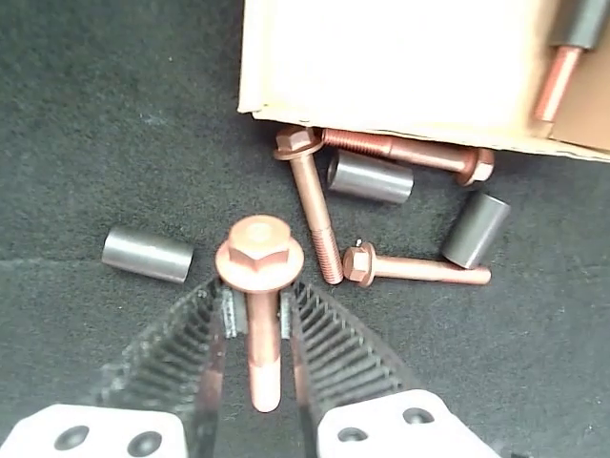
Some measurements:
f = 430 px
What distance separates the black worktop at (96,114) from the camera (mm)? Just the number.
164
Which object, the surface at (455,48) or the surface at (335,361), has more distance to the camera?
surface at (455,48)
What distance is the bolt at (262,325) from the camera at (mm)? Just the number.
124
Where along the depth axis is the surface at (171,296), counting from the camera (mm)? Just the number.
189
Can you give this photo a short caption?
Gripper among scattered bolts and sleeves
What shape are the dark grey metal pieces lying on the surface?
They are short cylinders.
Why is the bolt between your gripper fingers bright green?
It isn't green; the bolt between my fingers is copper-coloured.
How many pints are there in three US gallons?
There are 24 US pints in three US gallons.
